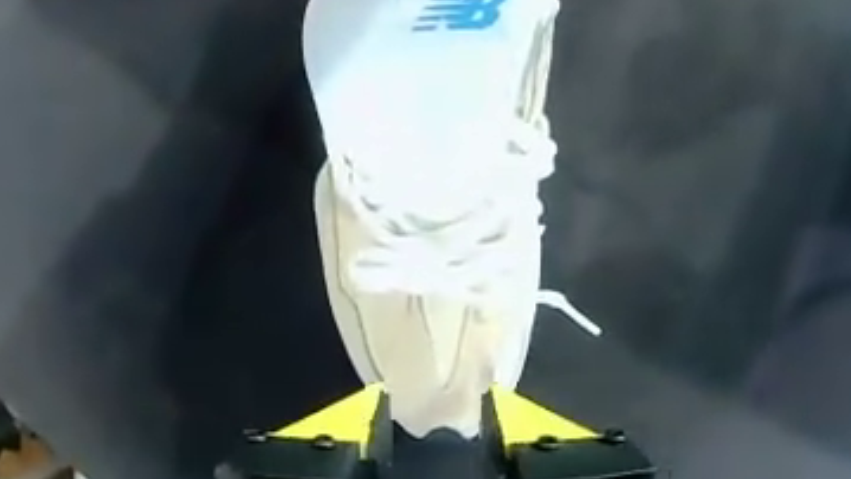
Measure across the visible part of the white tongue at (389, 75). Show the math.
True size ≈ 6.4 cm
Endpoints: (309, 75), (525, 75)
Apparent size = 525 − 309 = 216 px
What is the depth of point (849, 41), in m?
0.270
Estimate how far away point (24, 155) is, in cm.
27.3
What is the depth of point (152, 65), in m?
0.273
